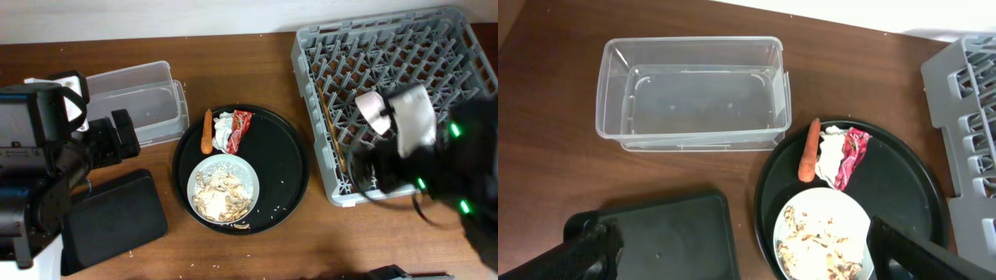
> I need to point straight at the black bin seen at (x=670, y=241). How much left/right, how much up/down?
5 in left and 11 in down in the end effector's frame.
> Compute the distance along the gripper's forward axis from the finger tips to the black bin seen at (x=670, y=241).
Roughly 10 in ahead of the tips.
